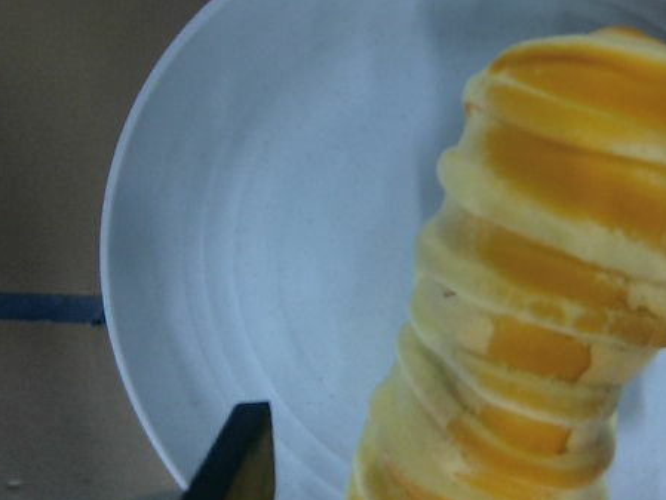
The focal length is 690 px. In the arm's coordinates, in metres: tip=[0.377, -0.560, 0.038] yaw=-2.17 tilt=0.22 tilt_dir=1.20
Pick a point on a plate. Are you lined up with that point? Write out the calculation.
Plate: at (272, 187)
Spot straight below the gripper: (476, 413)
Offset right in the image ≈ -0.066 m
Offset up in the image ≈ 0.045 m
Image right, in the arm's axes = (cos(yaw), sin(yaw)) = (cos(-2.17), sin(-2.17)) = (-0.564, -0.826)
Image up, in the arm's axes = (-sin(yaw), cos(yaw)) = (0.826, -0.564)
Move = offset right × image right + offset up × image up = -0.066 × (-0.564, -0.826) + 0.045 × (0.826, -0.564) = (0.074, 0.029) m
New position = tip + move = (0.377, -0.560) + (0.074, 0.029) = (0.451, -0.531) m
Distance to move = √(0.074² + 0.029²) = 0.079 m
Lined up (within 0.02 m)? 0.079 ≥ 0.02, so no
